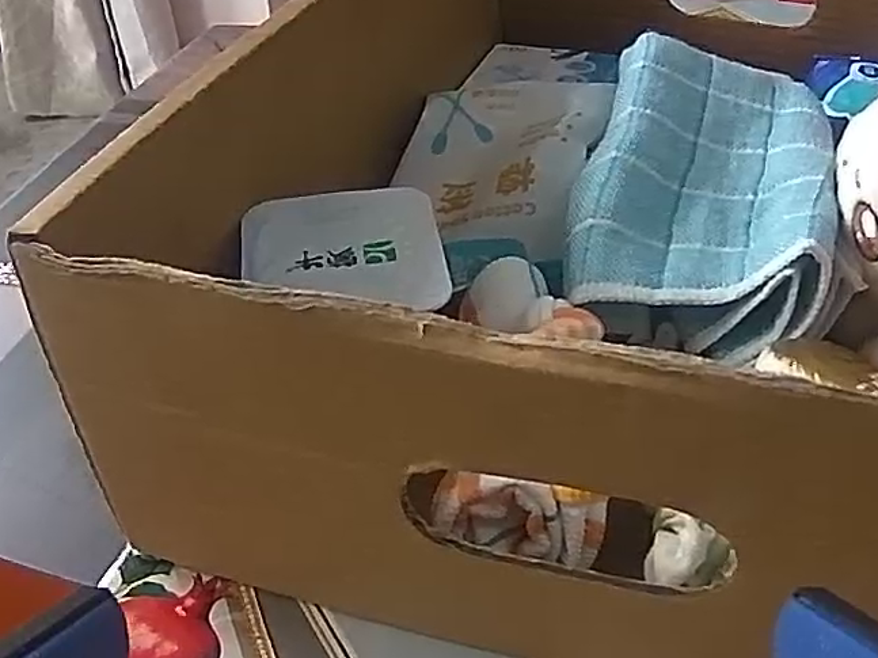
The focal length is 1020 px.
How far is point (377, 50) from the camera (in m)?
0.420
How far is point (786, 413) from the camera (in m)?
0.195
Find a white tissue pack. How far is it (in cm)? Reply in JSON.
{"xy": [512, 141], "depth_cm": 42.3}
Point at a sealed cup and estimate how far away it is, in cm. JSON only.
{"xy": [346, 247], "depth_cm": 33.3}
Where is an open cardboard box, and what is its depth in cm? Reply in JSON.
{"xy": [306, 413], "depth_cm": 24.5}
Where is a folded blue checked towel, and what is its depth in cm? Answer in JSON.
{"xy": [699, 193], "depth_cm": 37.2}
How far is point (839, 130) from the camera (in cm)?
40.5
